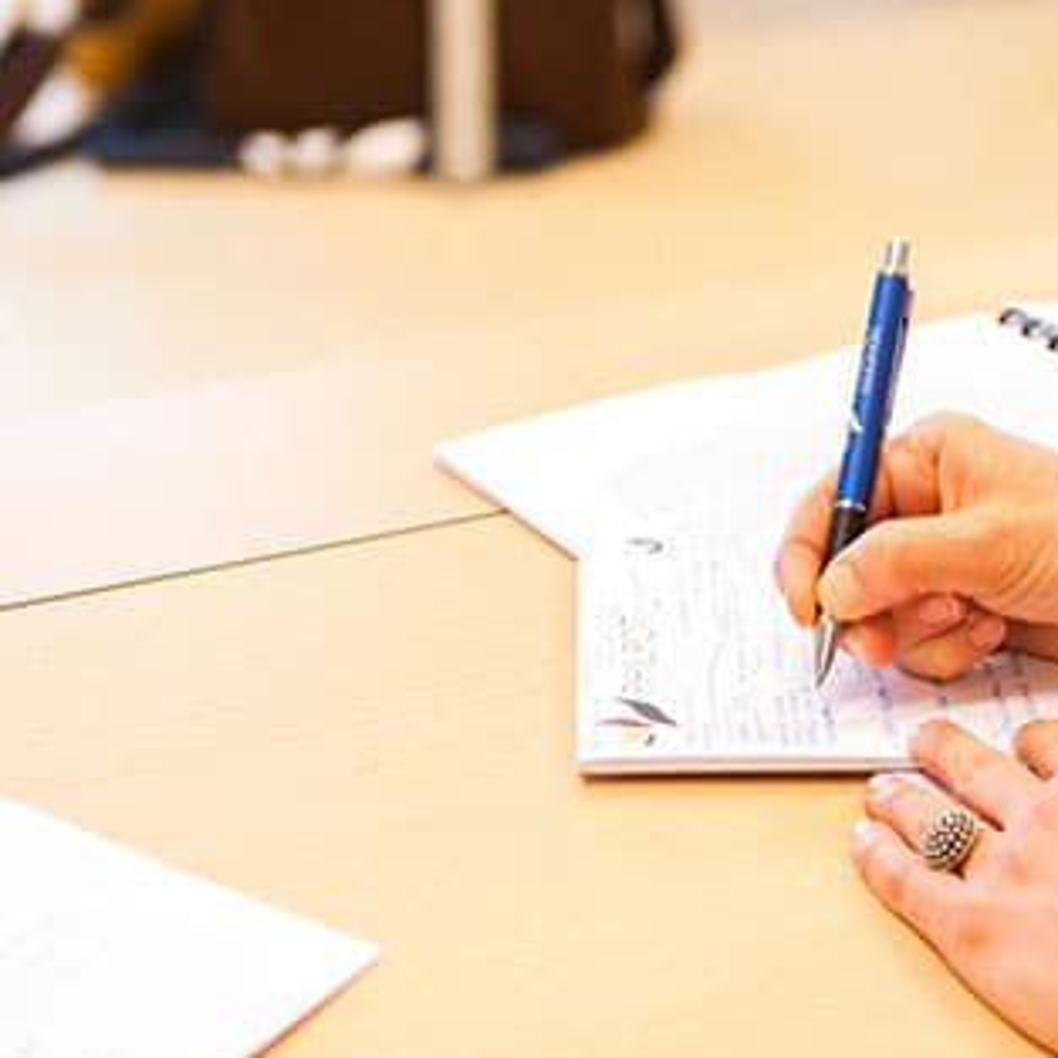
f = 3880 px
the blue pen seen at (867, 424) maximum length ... 13.3 centimeters
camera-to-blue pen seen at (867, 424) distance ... 113.5 centimeters
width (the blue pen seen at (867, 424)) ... 1.0 centimeters
